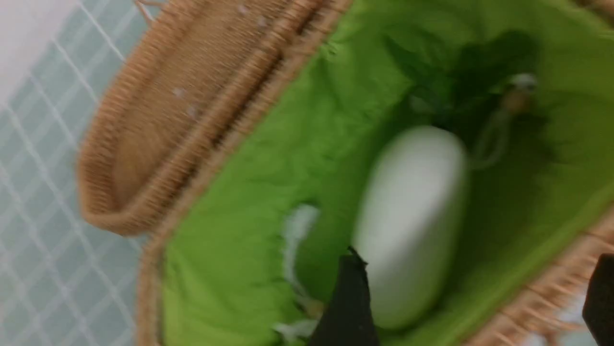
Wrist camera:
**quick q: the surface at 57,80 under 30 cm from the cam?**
no

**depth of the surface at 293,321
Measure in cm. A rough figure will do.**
Approximately 28 cm.

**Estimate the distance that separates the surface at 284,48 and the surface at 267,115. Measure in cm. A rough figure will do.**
They're about 5 cm apart.

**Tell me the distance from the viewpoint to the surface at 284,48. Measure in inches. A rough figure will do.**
It's about 9 in away.

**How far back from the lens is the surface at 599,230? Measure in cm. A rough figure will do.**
Somewhere near 15 cm.

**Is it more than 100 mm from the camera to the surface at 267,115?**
yes

